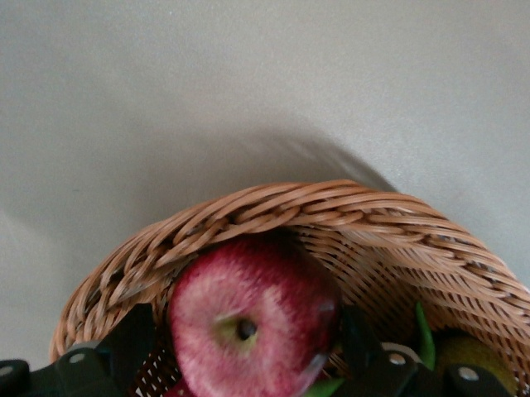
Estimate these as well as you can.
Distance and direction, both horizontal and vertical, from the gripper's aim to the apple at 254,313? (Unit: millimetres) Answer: The move is 6 millimetres right and 25 millimetres up.
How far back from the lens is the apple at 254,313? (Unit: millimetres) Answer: The apple at 254,313 sits about 119 millimetres away.
